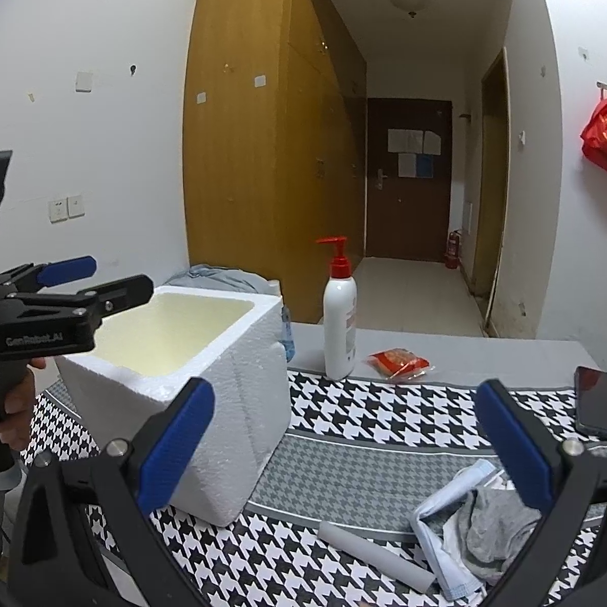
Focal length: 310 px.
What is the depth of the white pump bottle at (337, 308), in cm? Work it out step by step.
Actual size ≈ 4.5 cm
Edge pixels: (323, 309), (356, 307)
Size in pixels = √((356 − 323)² + (309 − 307)²) = 33 px
Depth = focal length × actual size / size in pixels = 310 × 4.5 / 33 = 42.3 cm
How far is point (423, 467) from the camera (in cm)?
28.7
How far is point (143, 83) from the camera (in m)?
1.030
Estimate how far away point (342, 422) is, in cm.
36.1
